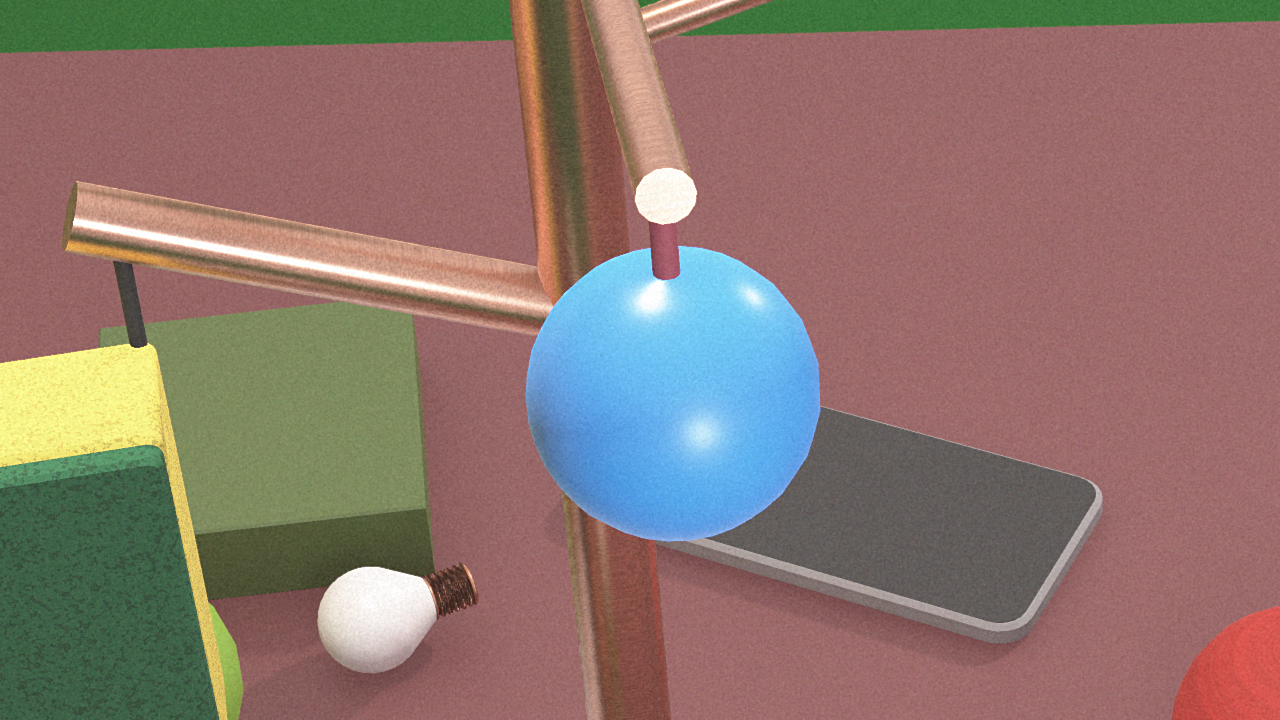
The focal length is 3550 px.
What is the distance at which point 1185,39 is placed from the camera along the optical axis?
51.13 inches

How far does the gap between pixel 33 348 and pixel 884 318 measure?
0.29 meters

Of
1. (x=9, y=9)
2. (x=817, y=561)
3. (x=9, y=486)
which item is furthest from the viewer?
(x=9, y=9)

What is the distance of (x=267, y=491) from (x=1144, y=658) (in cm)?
27.1

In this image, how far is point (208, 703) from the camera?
70.2 cm

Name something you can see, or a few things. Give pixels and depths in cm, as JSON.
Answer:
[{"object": "ball", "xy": [673, 395], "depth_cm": 46.0}, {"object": "box", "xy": [297, 443], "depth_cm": 110.8}]

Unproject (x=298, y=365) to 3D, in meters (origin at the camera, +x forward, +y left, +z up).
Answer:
(1.138, 0.109, -0.002)

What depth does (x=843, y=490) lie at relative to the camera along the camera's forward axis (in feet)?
3.62

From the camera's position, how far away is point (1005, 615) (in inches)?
41.54

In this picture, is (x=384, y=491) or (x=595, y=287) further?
(x=384, y=491)

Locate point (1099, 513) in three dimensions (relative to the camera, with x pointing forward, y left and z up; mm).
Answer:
(1094, -141, -47)

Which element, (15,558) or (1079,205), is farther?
(1079,205)

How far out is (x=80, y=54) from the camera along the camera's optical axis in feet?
4.40

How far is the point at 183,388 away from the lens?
3.718 ft

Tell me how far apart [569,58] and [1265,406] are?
532 millimetres

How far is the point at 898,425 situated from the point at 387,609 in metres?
0.19

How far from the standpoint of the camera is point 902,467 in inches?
43.73

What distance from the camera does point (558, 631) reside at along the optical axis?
107.5 centimetres
